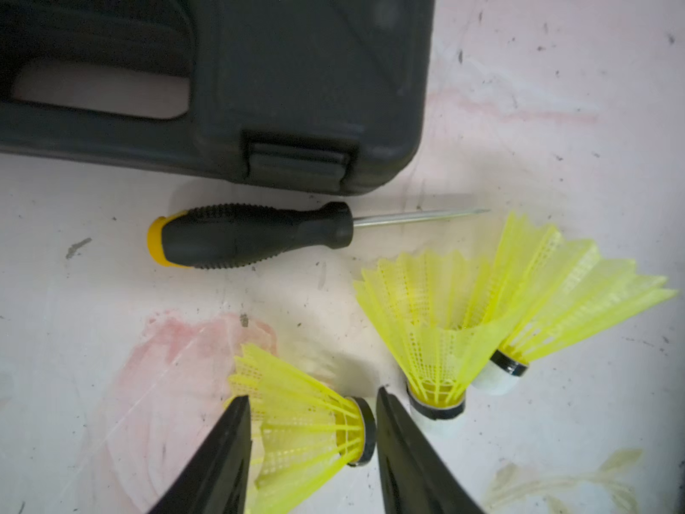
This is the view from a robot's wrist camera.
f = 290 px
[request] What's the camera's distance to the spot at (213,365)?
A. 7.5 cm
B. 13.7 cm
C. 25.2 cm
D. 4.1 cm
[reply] B
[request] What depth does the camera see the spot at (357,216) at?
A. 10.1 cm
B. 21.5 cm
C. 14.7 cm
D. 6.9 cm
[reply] C
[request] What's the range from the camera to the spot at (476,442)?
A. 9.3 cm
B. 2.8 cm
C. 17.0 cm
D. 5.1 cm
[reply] C
